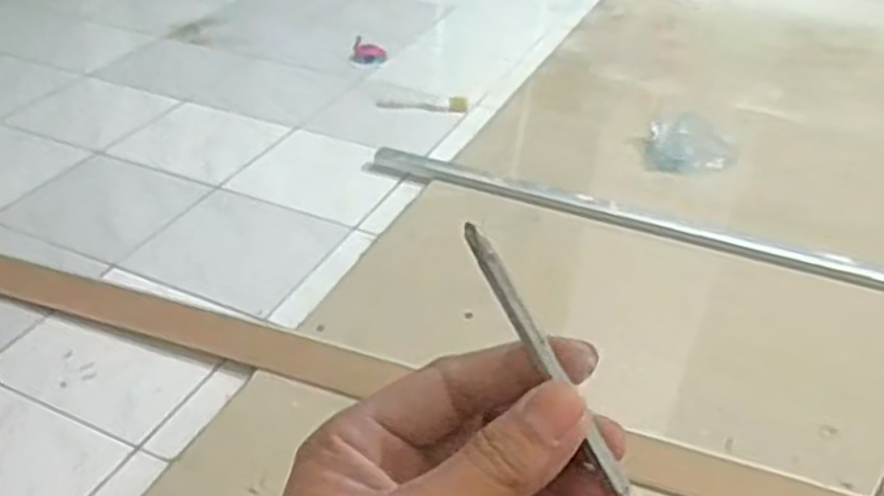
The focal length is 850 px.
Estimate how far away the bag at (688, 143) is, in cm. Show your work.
Endpoints: (642, 152), (735, 152)
Real span ≈ 18.9 cm
Span in pixels = 735 − 642 = 93 px
Depth = focal length × real span / span in pixels = 850 × 18.9 / 93 = 172.7 cm
